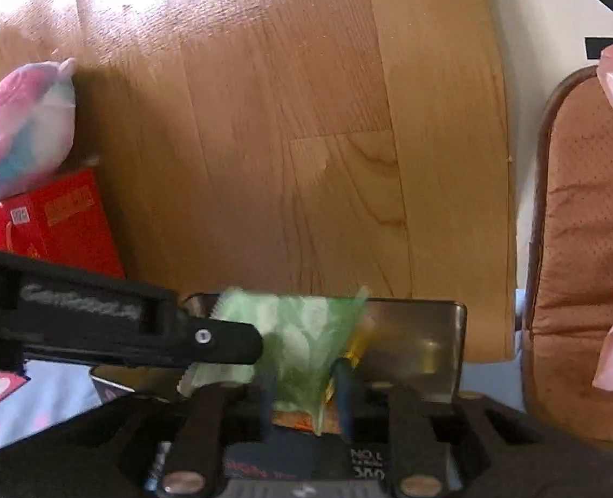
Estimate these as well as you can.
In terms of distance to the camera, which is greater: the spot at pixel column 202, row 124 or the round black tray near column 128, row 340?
I can't tell, because I don't see any round black tray.
Locate the red box and estimate the distance from the camera (centimeters).
column 58, row 228, 35.5 centimetres
Judging from the image, how far is the spot at pixel column 603, row 139 from the tray near column 426, row 336?
It's about 20.4 centimetres.
